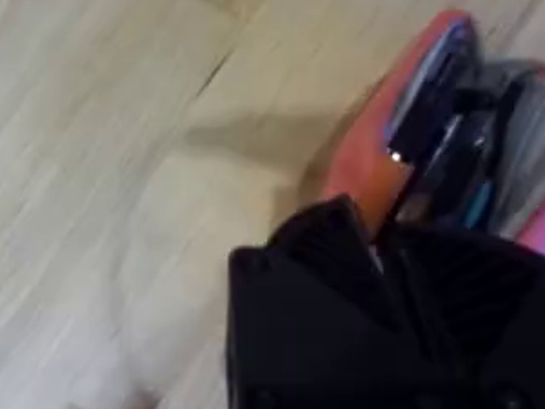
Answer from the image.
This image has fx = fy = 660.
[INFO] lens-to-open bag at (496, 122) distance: 36 cm
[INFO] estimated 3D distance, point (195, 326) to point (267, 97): 15 cm
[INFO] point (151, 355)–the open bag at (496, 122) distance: 24 cm
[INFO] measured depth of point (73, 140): 41 cm
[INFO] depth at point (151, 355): 40 cm
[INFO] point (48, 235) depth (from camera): 41 cm
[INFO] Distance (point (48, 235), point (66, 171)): 4 cm
